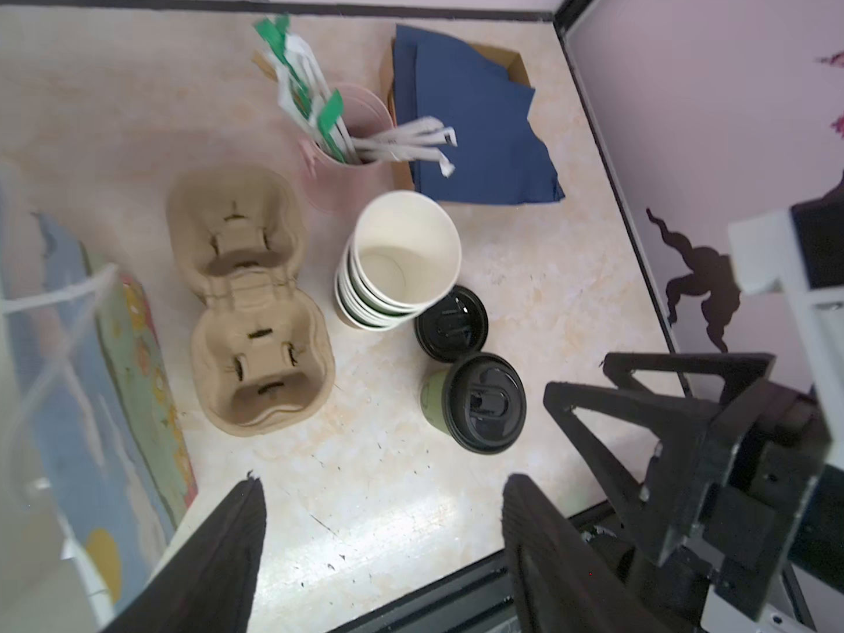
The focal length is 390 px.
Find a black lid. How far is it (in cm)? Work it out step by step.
Pixel: (450, 328)
Edges: (426, 352), (482, 304)
Apparent span = √((482 - 426)² + (352 - 304)²) = 74 px
Physical span ≈ 9.3 cm
Distance = focal length × physical span / apparent span = 390 × 9.3 / 74 = 49.0 cm
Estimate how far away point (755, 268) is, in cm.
16.1
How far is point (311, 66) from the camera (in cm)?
33.3
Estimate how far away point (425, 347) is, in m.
0.467
